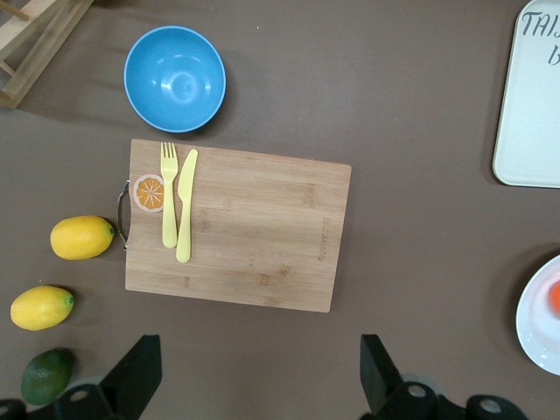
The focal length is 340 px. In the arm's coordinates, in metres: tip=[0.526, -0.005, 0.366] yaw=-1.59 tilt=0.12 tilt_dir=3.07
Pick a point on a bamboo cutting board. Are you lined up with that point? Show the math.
Bamboo cutting board: pixel (267, 216)
Where the gripper would land: (277, 207)
Error right in the image ≈ -0.015 m
Error up in the image ≈ -0.014 m
Image right, in the arm's axes = (cos(yaw), sin(yaw)) = (cos(-1.59), sin(-1.59)) = (-0.019, -1.000)
Image up, in the arm's axes = (-sin(yaw), cos(yaw)) = (1.000, -0.019)
Move = error right × image right + error up × image up = -0.015 × (-0.019, -1.000) + (-0.014) × (1.000, -0.019) = (-0.014, 0.015) m
Goal = tip + move = (0.526, -0.005) + (-0.014, 0.015) = (0.512, 0.010) m
Distance to move = √((-0.014)² + 0.015²) = 0.021 m
Lined up (within 0.02 m)? 0.021 ≥ 0.02, so no
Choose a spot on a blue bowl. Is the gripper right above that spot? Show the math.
Blue bowl: pixel (173, 67)
Where the gripper would land: (277, 207)
Error right in the image ≈ -0.143 m
Error up in the image ≈ 0.203 m
Image right, in the arm's axes = (cos(yaw), sin(yaw)) = (cos(-1.59), sin(-1.59)) = (-0.019, -1.000)
Image up, in the arm's axes = (-sin(yaw), cos(yaw)) = (1.000, -0.019)
Move = error right × image right + error up × image up = -0.143 × (-0.019, -1.000) + 0.203 × (1.000, -0.019) = (0.206, 0.139) m
Goal = tip + move = (0.526, -0.005) + (0.206, 0.139) = (0.732, 0.134) m
Distance to move = √(0.206² + 0.139²) = 0.249 m
Lined up (within 0.02 m)? 0.249 ≥ 0.02, so no
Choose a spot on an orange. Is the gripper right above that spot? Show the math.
Orange: pixel (149, 185)
Where the gripper would land: (277, 207)
Error right in the image ≈ -0.191 m
Error up in the image ≈ 0.036 m
Image right, in the arm's axes = (cos(yaw), sin(yaw)) = (cos(-1.59), sin(-1.59)) = (-0.019, -1.000)
Image up, in the arm's axes = (-sin(yaw), cos(yaw)) = (1.000, -0.019)
Move = error right × image right + error up × image up = -0.191 × (-0.019, -1.000) + 0.036 × (1.000, -0.019) = (0.040, 0.190) m
Goal = tip + move = (0.526, -0.005) + (0.040, 0.190) = (0.566, 0.185) m
Distance to move = √(0.040² + 0.190²) = 0.194 m
Lined up (within 0.02 m)? 0.194 ≥ 0.02, so no
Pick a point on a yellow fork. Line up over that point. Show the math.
Yellow fork: pixel (170, 166)
Where the gripper would land: (277, 207)
Error right in the image ≈ -0.156 m
Error up in the image ≈ 0.064 m
Image right, in the arm's axes = (cos(yaw), sin(yaw)) = (cos(-1.59), sin(-1.59)) = (-0.019, -1.000)
Image up, in the arm's axes = (-sin(yaw), cos(yaw)) = (1.000, -0.019)
Move = error right × image right + error up × image up = -0.156 × (-0.019, -1.000) + 0.064 × (1.000, -0.019) = (0.067, 0.155) m
Goal = tip + move = (0.526, -0.005) + (0.067, 0.155) = (0.593, 0.150) m
Distance to move = √(0.067² + 0.155²) = 0.169 m
Lined up before moving (within 0.02 m)? 0.169 ≥ 0.02, so no
